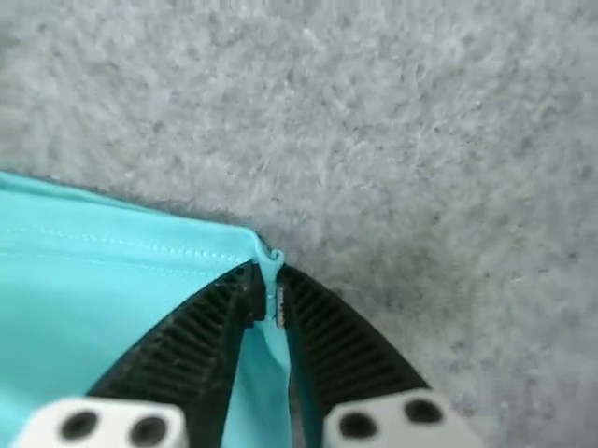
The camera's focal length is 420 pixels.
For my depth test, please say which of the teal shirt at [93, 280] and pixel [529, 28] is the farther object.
the teal shirt at [93, 280]

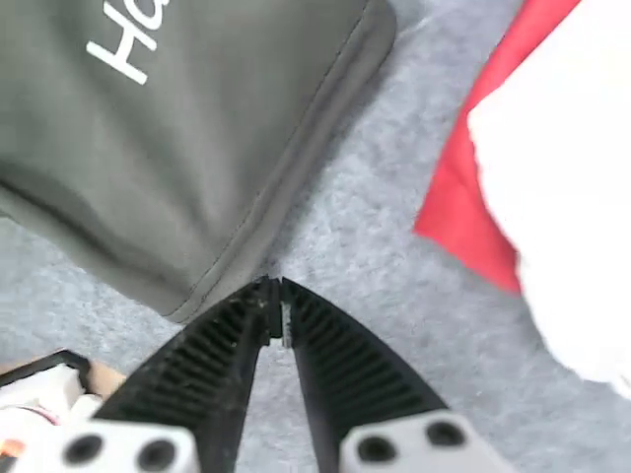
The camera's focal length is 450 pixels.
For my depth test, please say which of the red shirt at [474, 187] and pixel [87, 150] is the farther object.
pixel [87, 150]

